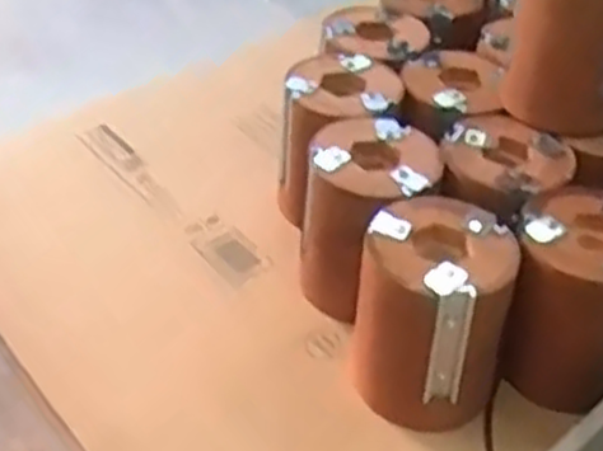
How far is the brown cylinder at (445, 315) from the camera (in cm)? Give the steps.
Edges: (432, 196), (432, 433)
Physical size ~ 12.8 cm
Size in pixels = 433 - 196 = 237 px
Focal length ~ 940 px
Depth = focal length * physical size / size in pixels = 940 * 12.8 / 237 = 50.8 cm
